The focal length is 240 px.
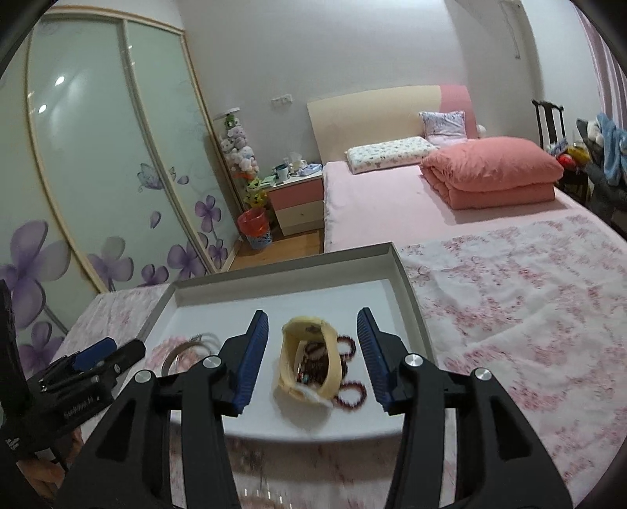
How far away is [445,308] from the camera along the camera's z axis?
0.211m

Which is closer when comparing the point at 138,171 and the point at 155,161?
the point at 138,171

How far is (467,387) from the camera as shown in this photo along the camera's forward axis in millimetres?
63

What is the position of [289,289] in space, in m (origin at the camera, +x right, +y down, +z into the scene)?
(-0.029, 0.043, 0.296)

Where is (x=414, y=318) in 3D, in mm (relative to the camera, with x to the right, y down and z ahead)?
(88, 55, 193)

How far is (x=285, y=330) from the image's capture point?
0.679ft

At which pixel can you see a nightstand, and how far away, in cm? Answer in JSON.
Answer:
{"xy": [298, 204], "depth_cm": 187.5}

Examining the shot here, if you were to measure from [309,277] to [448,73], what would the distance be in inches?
90.88

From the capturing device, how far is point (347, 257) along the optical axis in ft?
0.936

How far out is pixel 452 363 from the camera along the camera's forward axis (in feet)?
0.531

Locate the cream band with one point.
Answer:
[310, 360]

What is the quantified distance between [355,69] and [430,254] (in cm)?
197.8

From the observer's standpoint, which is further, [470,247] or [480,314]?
[470,247]

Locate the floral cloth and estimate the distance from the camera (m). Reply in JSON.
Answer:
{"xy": [510, 313], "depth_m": 0.174}

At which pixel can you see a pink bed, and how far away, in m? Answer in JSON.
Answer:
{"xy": [431, 196], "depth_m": 1.074}

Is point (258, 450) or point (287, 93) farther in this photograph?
point (287, 93)

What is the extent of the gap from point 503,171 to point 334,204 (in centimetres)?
87.0

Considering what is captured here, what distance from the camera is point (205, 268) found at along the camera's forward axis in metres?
1.613

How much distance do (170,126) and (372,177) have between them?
1442 mm

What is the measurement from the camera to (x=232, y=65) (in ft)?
5.029

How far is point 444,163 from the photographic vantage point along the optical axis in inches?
36.15

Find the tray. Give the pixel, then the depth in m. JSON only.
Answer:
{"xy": [408, 290], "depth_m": 0.216}
